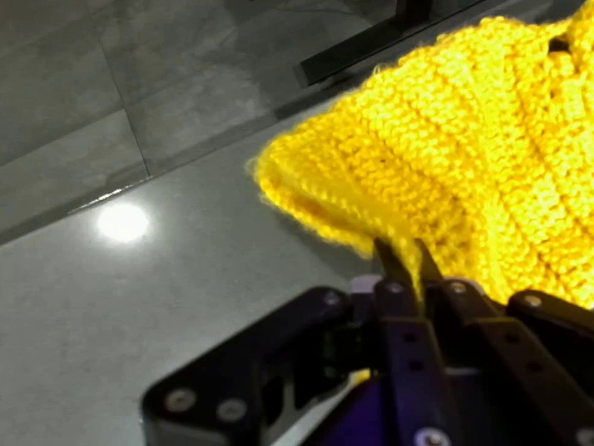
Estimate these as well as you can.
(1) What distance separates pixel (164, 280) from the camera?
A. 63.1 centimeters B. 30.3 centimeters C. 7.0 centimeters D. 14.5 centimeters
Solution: B
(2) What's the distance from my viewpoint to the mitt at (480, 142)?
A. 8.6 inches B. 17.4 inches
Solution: A
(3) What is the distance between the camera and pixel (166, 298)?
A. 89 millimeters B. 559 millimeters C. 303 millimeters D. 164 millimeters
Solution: C
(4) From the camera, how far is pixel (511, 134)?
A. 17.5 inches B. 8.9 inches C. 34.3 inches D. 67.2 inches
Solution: B
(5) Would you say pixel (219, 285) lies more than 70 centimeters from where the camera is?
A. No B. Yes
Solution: A
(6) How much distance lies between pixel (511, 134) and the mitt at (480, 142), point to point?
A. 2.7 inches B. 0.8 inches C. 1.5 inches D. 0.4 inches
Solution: B
